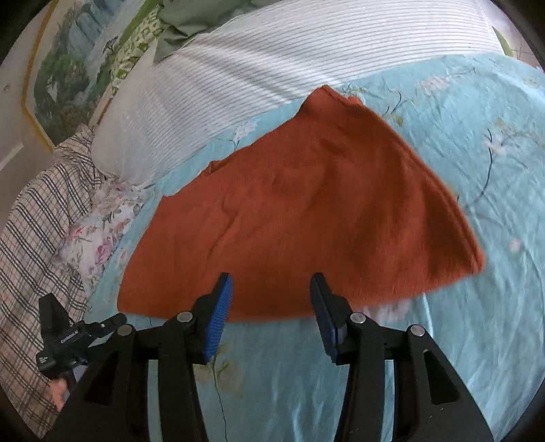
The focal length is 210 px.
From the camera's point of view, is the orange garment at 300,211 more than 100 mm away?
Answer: Yep
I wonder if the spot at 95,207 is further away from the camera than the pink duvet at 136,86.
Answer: Pink duvet not found
